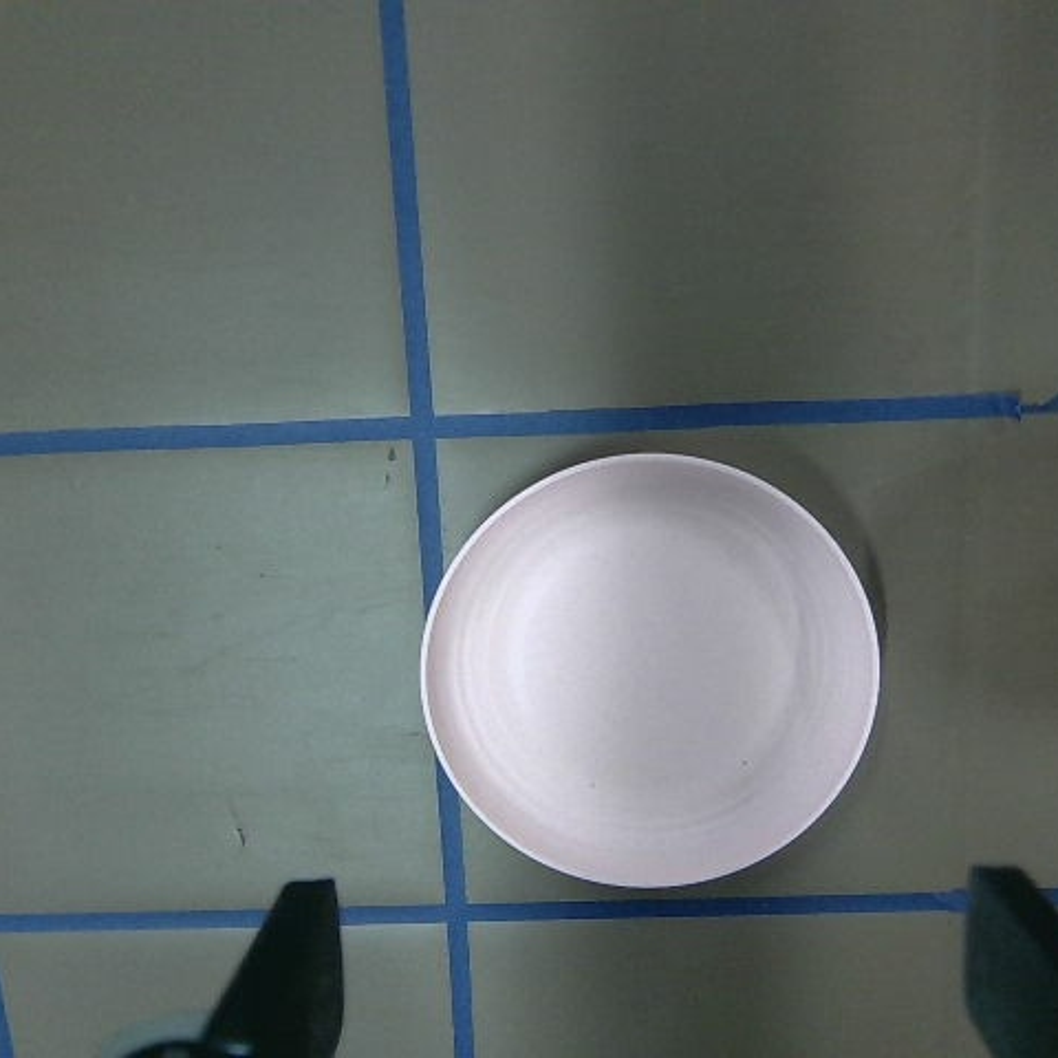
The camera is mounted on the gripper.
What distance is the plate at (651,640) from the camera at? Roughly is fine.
46cm.
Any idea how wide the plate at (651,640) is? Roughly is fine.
20cm.
